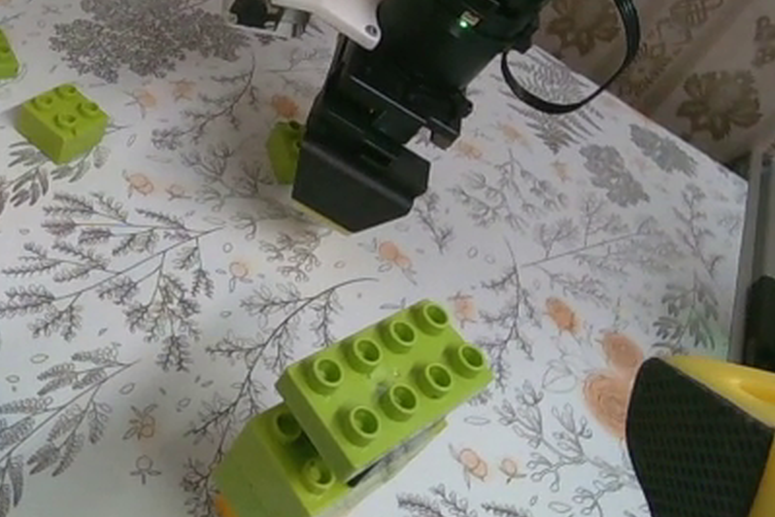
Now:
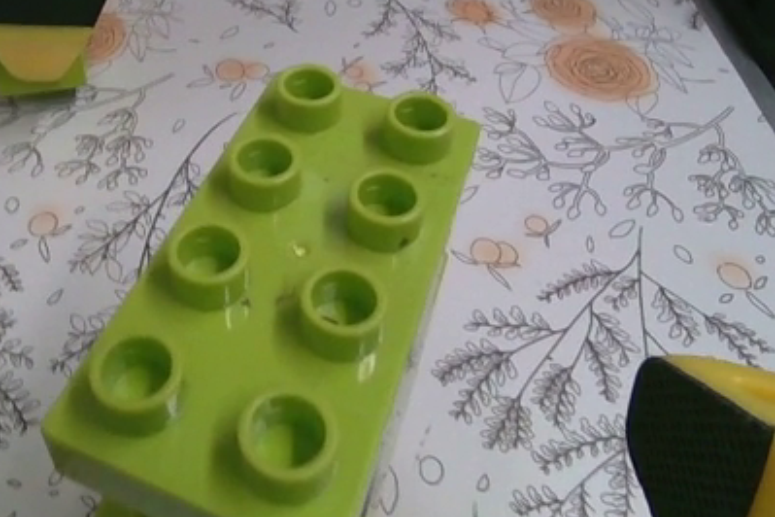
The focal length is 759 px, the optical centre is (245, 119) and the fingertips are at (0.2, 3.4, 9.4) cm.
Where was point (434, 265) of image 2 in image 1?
[439, 414]
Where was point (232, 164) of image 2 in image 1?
[390, 325]
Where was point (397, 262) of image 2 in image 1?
[428, 401]
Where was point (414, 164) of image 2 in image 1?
[457, 373]
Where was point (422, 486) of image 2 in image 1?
out of view
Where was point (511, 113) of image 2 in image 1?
[540, 395]
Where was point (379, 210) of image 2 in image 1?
[433, 379]
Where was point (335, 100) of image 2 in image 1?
[443, 327]
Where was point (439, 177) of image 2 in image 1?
[464, 384]
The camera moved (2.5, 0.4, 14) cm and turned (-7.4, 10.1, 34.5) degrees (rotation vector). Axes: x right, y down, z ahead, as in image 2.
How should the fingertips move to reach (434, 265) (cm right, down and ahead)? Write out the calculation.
In image 1: (439, 414)
Lens distortion: small
Corrected for the turn = (439, 414) rotated by (7.4, -10.1, -34.5) degrees = (399, 191)
Parallax in y = 191 - 265 = -74 px
Pixels from centre = 191 - 119 = 72 px
Depth = (focal length * move down - pixels from centre * move ahead) / parallax = (759 * 0.4 - 72 * 14) / (-74) = (303.6 - 1008) / (-74) = -704.4 / (-74) = 9.5 cm
Right of the camera = (x - centre x) * depth / focal length = (434 - 245) * 9.5 / 759 = 2.4 cm
Down from the camera = (y - centre y) * depth / focal length = (265 - 119) * 9.5 / 759 = 1.8 cm
Offset = (right, down, depth) - fingertips = (2.4, 1.8, 9.5) - (0.2, 3.4, 9.4) = (2.2, -1.6, 0.1) cm
Would closing now pinch that exact spot? maybe
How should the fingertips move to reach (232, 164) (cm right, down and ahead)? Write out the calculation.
In image 1: (390, 325)
Lens distortion: small
Corrected for the turn = (390, 325) rotated by (7.4, -10.1, -34.5) degrees = (319, 150)
Parallax in x = 319 - 232 = 87 px
Pixels from centre = 319 - 245 = 74 px
Depth = (focal length * move right - pixels from centre * move ahead) / parallax = (759 * 2.5 - 74 * 14) / 87 = (1897.5 - 1036) / 87 = 861.5 / 87 = 9.9 cm
Right of the camera = (x - centre x) * depth / focal length = (232 - 245) * 9.9 / 759 = -0.2 cm
Down from the camera = (y - centre y) * depth / focal length = (164 - 119) * 9.9 / 759 = 0.6 cm
Offset = (right, down, depth) - fingertips = (-0.2, 0.6, 9.9) - (0.2, 3.4, 9.4) = (-0.4, -2.8, 0.5) cm
Would closing now pinch that exact spot? no
